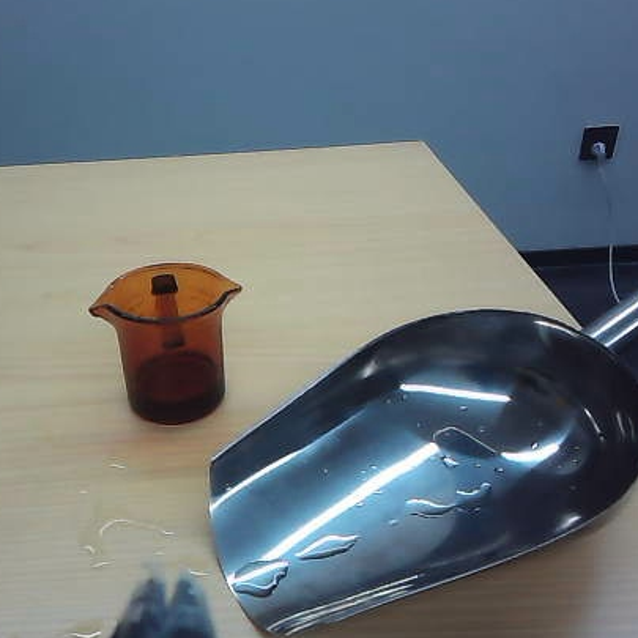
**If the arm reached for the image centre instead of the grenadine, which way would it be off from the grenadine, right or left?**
right

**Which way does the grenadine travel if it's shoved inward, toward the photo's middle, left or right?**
right

